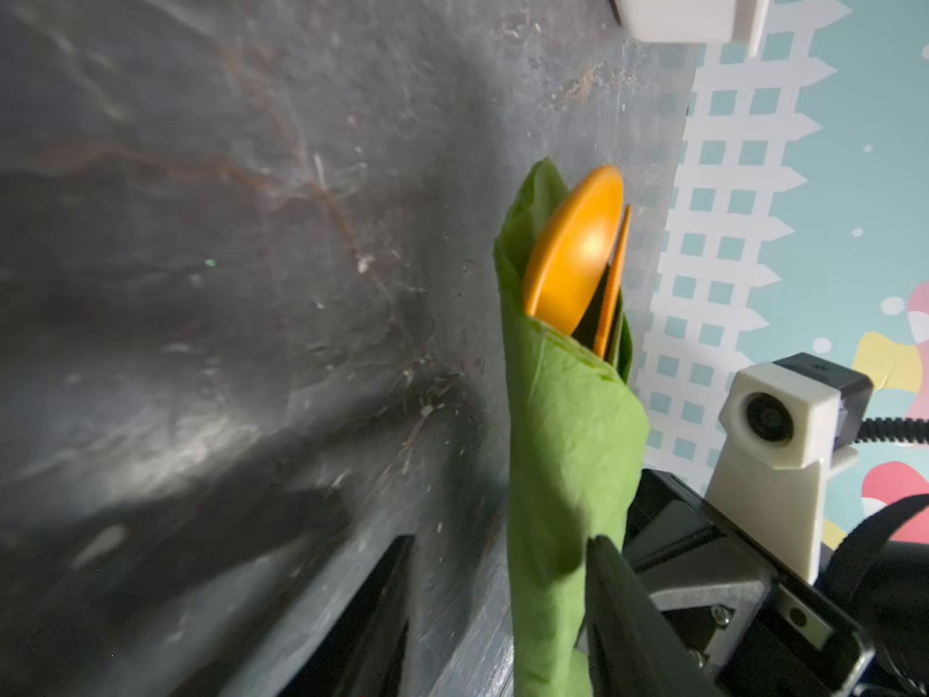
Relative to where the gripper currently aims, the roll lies 1.7 centimetres right and 2.4 centimetres up.
